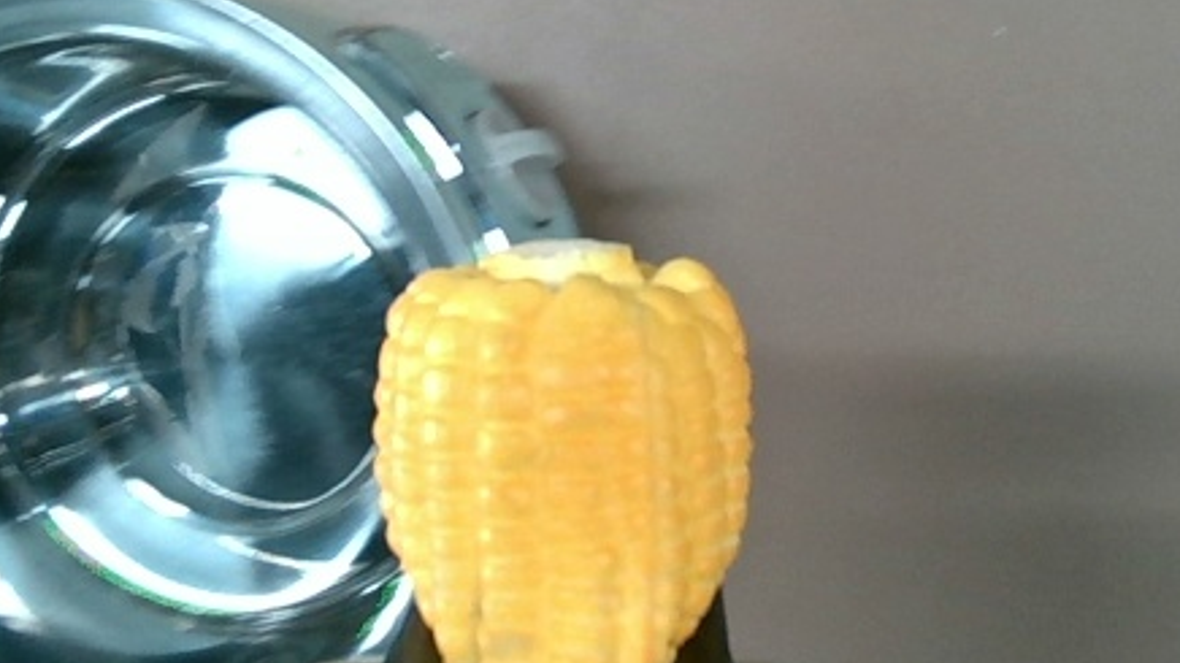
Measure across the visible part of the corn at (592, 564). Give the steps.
Real size ~ 4.2 cm
Endpoints: (401, 564), (732, 564)
Apparent size = 732 - 401 = 331 px
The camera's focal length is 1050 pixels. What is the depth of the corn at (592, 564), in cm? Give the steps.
Distance from the camera = focal length * real size / apparent size = 1050 * 4.2 / 331 = 13.3 cm
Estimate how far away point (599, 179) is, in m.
0.402
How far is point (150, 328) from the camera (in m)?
0.391
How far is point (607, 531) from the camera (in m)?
0.123
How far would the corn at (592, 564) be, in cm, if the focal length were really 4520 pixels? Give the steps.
Distance from the camera = focal length * real size / apparent size = 4520 * 4.2 / 331 = 57.4 cm
